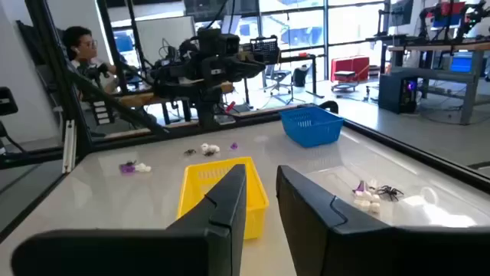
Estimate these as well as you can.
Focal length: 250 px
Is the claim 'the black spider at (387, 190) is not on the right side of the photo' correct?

no

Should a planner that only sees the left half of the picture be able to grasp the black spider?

no

